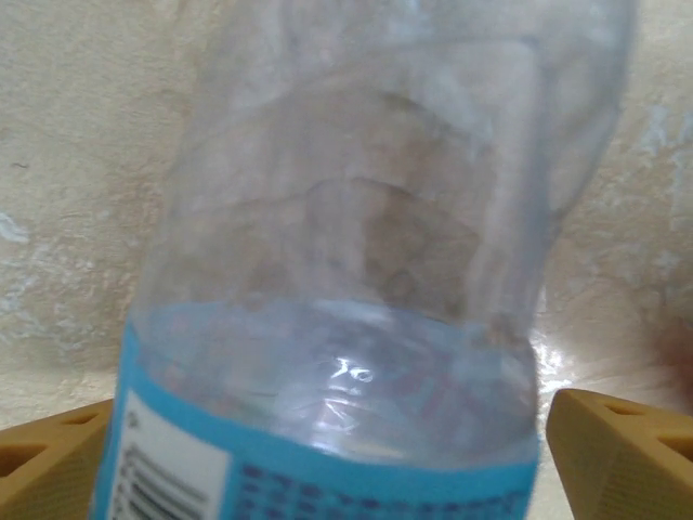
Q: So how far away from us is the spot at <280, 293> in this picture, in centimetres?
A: About 10 cm.
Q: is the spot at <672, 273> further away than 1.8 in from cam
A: yes
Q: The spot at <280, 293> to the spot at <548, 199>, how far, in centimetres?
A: 7 cm or so.
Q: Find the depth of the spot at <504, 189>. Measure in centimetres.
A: The spot at <504, 189> sits about 10 cm away.
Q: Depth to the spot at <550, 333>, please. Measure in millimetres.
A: Roughly 108 mm from the viewpoint.
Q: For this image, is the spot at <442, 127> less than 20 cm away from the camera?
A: yes
